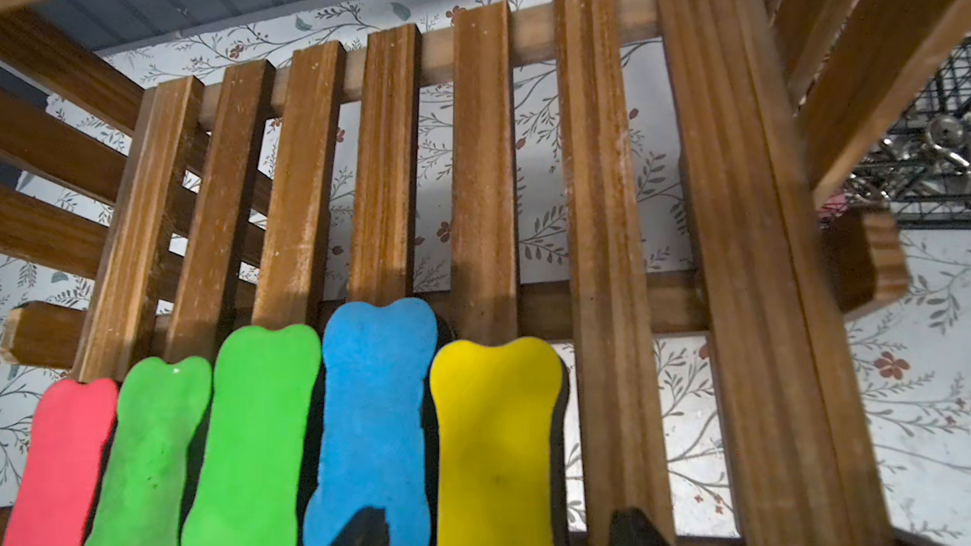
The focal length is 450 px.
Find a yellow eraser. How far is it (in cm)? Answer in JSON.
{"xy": [495, 438], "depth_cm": 11.9}
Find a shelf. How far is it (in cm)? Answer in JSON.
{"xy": [602, 232], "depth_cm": 14.9}
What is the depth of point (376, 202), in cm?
17.6
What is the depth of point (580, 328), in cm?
14.2
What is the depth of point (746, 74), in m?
0.15
